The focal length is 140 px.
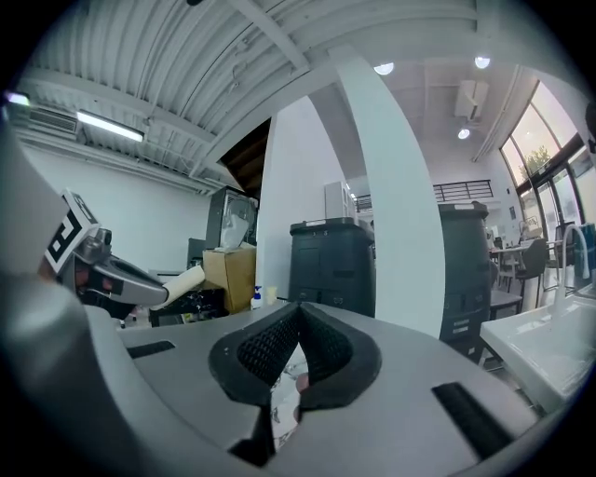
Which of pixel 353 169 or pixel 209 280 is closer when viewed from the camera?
pixel 209 280

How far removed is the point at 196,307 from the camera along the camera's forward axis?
746 millimetres

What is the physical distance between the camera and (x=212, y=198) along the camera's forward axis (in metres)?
1.96

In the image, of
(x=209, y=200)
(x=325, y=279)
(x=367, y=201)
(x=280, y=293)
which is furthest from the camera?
(x=367, y=201)

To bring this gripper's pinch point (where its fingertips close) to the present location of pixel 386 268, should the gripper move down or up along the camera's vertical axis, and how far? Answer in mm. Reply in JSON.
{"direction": "down", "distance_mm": 55}

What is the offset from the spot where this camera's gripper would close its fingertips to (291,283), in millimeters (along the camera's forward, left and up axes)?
(853, 48, -294)

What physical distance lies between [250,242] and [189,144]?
2.17m

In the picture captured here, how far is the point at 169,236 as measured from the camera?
2.62 metres

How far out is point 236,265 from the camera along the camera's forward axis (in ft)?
3.20

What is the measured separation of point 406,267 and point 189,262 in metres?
3.52

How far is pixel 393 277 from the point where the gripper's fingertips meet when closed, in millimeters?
409

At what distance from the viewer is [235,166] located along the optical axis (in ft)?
7.82

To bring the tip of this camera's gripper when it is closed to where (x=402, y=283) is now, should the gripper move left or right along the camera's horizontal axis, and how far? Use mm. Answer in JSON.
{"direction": "right", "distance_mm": 320}

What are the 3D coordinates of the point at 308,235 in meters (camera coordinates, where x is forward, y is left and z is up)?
(0.943, -0.061, -0.005)

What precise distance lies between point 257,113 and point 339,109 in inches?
94.69

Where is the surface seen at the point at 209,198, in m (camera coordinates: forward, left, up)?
(3.480, 2.530, 0.993)

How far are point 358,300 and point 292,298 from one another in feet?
1.45

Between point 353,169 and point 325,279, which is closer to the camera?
point 325,279

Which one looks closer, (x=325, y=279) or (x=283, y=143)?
(x=325, y=279)

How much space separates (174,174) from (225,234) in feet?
7.96

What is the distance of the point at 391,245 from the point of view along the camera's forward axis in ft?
1.30

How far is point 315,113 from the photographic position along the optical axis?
7.714 ft

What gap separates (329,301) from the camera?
791 mm

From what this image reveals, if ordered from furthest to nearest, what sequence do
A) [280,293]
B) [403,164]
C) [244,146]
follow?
[244,146]
[280,293]
[403,164]

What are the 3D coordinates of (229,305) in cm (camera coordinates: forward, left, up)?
(91.9, 52.1, -52.5)

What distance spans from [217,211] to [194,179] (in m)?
1.86

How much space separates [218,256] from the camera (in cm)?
96.7
